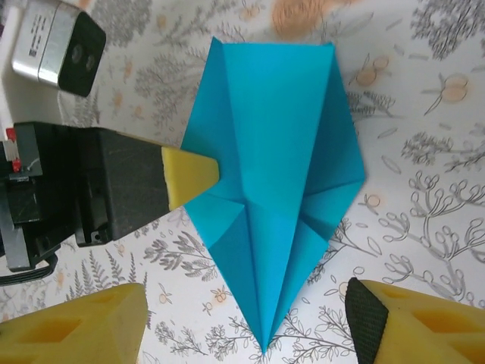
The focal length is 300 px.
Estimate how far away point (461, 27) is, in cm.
15.7
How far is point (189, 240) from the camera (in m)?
0.25
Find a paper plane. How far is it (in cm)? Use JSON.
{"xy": [273, 152], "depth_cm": 16.8}
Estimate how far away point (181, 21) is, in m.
0.28
